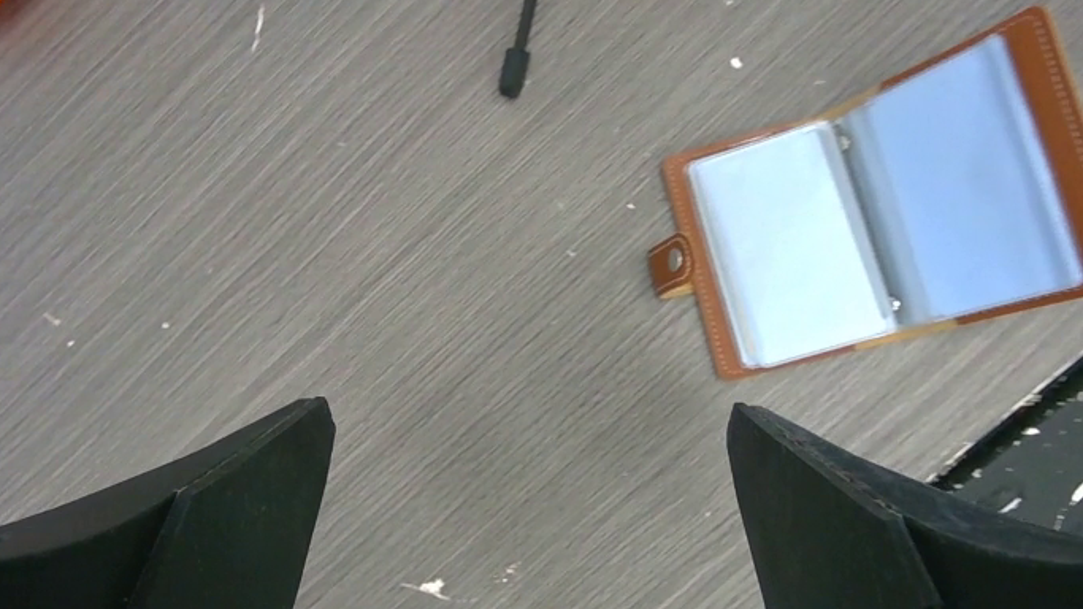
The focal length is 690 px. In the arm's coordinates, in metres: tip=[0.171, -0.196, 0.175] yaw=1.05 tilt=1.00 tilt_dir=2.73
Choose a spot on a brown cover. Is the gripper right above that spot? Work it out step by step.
Brown cover: pixel (1028, 29)
Going straight down, the gripper lands at: (588, 414)
Offset right in the picture ≈ 0.160 m
Offset up in the picture ≈ 0.135 m
Picture right, in the arm's axes = (cos(yaw), sin(yaw)) = (cos(1.05), sin(1.05)) = (0.498, 0.867)
Picture up, in the arm's axes = (-sin(yaw), cos(yaw)) = (-0.867, 0.498)
Move = offset right × picture right + offset up × picture up = 0.160 × (0.498, 0.867) + 0.135 × (-0.867, 0.498) = (-0.037, 0.206) m
New position = tip + move = (0.171, -0.196) + (-0.037, 0.206) = (0.134, 0.010) m
Length of the move = √((-0.037)² + 0.206²) = 0.209 m
Lined up (within 0.02 m)? 0.209 ≥ 0.02, so no
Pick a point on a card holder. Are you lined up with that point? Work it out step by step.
Card holder: pixel (903, 218)
Going straight down, the gripper lands at: (588, 414)
Offset right in the picture ≈ 0.129 m
Offset up in the picture ≈ 0.080 m
Picture right, in the arm's axes = (cos(yaw), sin(yaw)) = (cos(1.05), sin(1.05)) = (0.498, 0.867)
Picture up, in the arm's axes = (-sin(yaw), cos(yaw)) = (-0.867, 0.498)
Move = offset right × picture right + offset up × picture up = 0.129 × (0.498, 0.867) + 0.080 × (-0.867, 0.498) = (-0.005, 0.152) m
New position = tip + move = (0.171, -0.196) + (-0.005, 0.152) = (0.166, -0.044) m
Length of the move = √((-0.005)² + 0.152²) = 0.152 m
Lined up (within 0.02 m)? 0.152 ≥ 0.02, so no
